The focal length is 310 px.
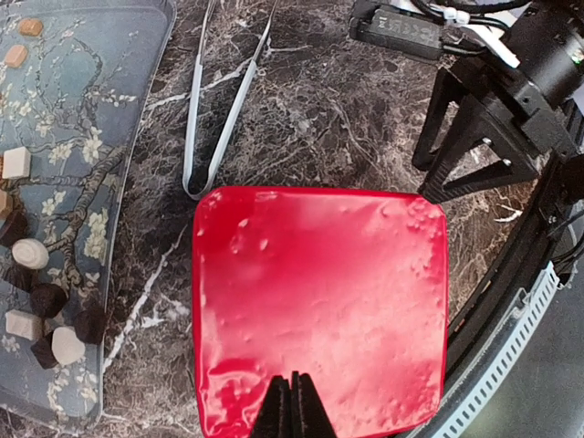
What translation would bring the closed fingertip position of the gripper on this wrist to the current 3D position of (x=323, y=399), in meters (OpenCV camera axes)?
(0.024, 0.067, 0.095)

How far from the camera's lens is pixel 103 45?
0.827 ft

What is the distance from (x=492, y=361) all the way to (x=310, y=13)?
17.64 inches

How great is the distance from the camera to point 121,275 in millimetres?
236

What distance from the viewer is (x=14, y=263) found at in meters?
0.199

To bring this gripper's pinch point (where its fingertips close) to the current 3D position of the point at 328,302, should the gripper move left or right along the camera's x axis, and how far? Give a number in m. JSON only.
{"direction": "right", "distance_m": 0.026}

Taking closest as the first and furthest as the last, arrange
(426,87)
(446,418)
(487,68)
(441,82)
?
(487,68), (441,82), (446,418), (426,87)

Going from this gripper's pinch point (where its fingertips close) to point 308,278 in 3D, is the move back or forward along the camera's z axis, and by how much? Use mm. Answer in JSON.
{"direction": "forward", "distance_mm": 104}

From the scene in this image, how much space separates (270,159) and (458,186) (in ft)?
0.513

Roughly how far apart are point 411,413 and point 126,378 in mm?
235

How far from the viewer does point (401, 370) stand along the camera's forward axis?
0.646ft

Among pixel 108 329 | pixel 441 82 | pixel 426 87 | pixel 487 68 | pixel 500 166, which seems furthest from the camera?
pixel 426 87

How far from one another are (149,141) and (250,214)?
13.2cm

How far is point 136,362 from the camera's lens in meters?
0.227

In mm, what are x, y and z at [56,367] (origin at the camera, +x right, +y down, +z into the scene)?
(-205, 132, 208)

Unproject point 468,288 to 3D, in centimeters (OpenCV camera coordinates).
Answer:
(19.5, 7.2, 28.6)

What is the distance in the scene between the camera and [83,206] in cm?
23.1

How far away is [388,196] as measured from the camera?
0.698 feet

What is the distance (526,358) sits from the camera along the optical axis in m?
0.287

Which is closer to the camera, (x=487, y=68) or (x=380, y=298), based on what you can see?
(x=487, y=68)

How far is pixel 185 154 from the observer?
0.249 metres

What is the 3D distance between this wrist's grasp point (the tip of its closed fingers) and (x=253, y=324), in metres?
0.098

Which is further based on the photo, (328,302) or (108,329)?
(108,329)

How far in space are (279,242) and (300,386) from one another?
0.398 ft

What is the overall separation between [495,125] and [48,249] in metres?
0.337

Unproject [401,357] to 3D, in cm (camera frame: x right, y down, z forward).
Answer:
(8.4, 9.8, 19.9)

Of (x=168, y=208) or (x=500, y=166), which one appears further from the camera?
(x=168, y=208)
